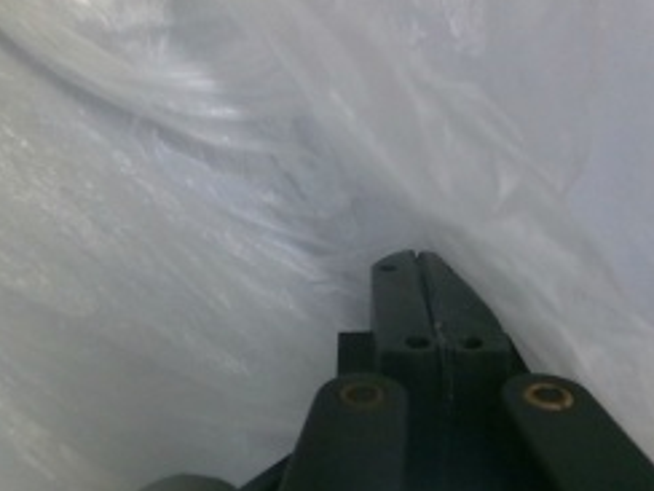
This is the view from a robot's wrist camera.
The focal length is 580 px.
Distance of the surface at x=424, y=95 from the lens? (in cm) Digits only.
Answer:
11
Determine whether the surface at x=170, y=245 is positioned at a distance of less than 4 centimeters from the camera.
Answer:
nope
Is it the surface at x=180, y=342 or the surface at x=344, y=460 that's farther from the camera?
Answer:
surface at x=180, y=342
I'd like the distance from the camera to the surface at x=154, y=435. (in cm) Digits only.
Answer:
9
Is distance camera to the surface at x=54, y=46 smaller than 20 centimeters?
Answer:
yep
What's the distance to the surface at x=159, y=199 from the camera position? (in cm) Digits only.
Answer:
10
Compute the norm of the vector from the surface at x=54, y=46 to the surface at x=170, y=245. (in cm) Digits only.
Answer:
4
